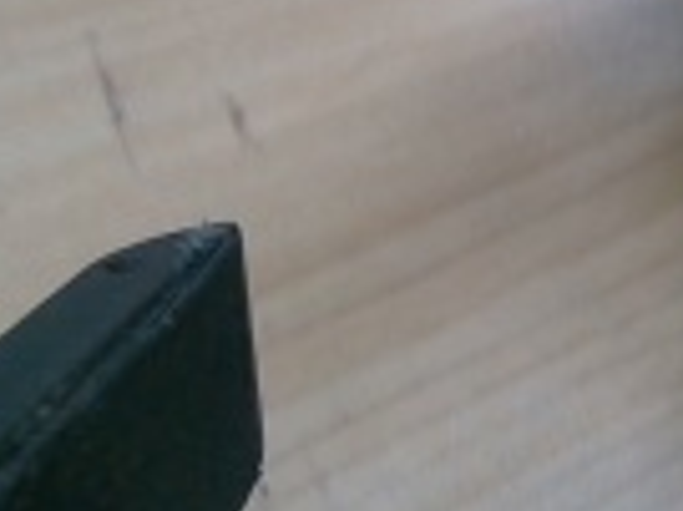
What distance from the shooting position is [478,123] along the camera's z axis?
0.681 ft

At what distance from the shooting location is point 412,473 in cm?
16.9

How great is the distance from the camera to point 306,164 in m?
0.208

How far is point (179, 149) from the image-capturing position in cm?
21.6

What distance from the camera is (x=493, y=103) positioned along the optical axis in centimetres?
21.0

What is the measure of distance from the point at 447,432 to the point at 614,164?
0.201ft

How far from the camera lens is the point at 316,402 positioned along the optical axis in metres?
0.180

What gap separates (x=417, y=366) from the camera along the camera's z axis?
179 millimetres

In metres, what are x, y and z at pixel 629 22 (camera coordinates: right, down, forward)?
(0.059, -0.048, 0.219)

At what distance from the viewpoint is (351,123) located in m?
0.212

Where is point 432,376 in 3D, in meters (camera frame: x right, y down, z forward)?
(0.015, 0.019, 0.178)

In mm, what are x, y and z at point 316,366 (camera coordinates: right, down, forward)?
(-3, 18, 183)

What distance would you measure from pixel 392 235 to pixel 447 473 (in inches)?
1.82

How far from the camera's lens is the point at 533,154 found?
20.2cm
